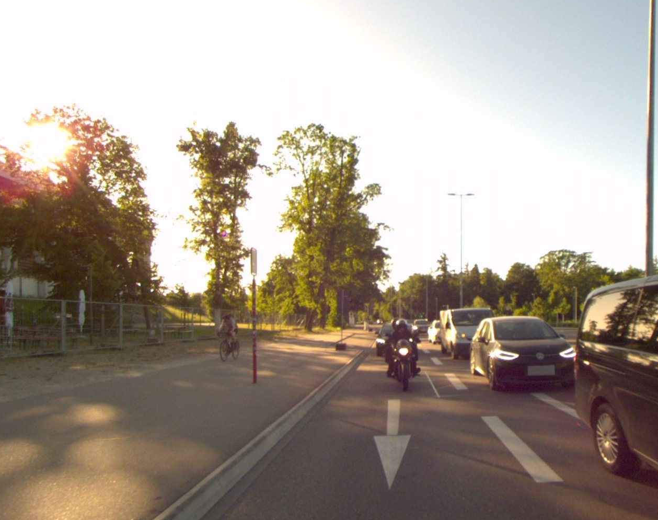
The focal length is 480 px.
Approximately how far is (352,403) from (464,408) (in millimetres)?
2444

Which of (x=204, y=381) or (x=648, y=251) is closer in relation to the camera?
(x=648, y=251)

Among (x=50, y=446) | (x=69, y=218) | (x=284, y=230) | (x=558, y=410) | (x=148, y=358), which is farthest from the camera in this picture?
(x=284, y=230)

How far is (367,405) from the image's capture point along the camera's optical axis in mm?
9166

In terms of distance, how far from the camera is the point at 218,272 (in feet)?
146

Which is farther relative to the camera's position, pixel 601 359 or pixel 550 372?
pixel 550 372

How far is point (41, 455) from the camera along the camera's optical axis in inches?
229

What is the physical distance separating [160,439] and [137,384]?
586 centimetres

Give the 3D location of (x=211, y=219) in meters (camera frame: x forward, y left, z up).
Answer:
(45.14, 9.88, 3.30)

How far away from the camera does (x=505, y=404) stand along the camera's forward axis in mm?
8368

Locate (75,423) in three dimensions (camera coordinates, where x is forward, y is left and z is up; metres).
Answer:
(7.48, 3.70, -2.47)

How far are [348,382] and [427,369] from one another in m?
3.38

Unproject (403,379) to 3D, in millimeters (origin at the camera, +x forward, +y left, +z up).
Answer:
(10177, -1681, -2642)

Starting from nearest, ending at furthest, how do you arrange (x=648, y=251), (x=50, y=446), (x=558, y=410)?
1. (x=50, y=446)
2. (x=558, y=410)
3. (x=648, y=251)

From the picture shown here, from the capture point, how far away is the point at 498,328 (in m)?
10.6

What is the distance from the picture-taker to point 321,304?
60.0m

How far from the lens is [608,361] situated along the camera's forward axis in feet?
13.4

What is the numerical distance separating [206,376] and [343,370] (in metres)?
4.00

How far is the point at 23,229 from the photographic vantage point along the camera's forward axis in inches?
1485

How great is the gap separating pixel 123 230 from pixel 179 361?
91.9 ft

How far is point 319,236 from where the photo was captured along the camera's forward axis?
5048 centimetres

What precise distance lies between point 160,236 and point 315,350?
3101 centimetres

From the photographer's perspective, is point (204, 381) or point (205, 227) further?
point (205, 227)
